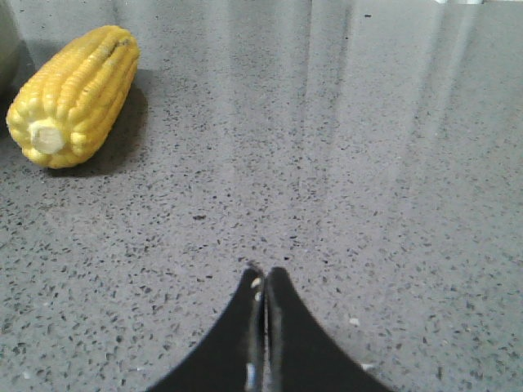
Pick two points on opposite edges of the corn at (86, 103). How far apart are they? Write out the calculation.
Real size ≈ 5.1 cm
Opposite edges: (46, 63), (111, 127)
Size in pixels = √((111 - 46)² + (127 - 63)²) = 91 px
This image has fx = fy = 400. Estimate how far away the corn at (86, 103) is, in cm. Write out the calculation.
Depth = focal length · real size / size in pixels = 400 · 5.1 / 91 = 22.4 cm
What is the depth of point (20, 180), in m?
0.218
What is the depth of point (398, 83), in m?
0.344
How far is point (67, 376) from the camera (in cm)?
13.4
